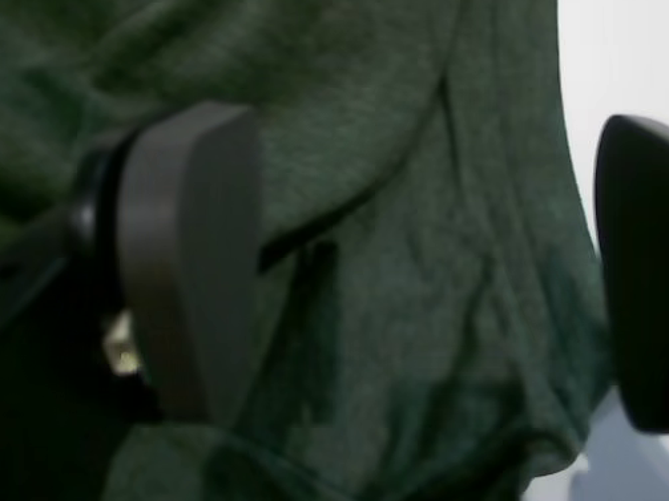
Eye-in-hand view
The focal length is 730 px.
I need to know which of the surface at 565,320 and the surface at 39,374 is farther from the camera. The surface at 565,320.
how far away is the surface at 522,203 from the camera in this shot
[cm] 19.3 cm.
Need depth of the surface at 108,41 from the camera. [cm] 20.5 cm.
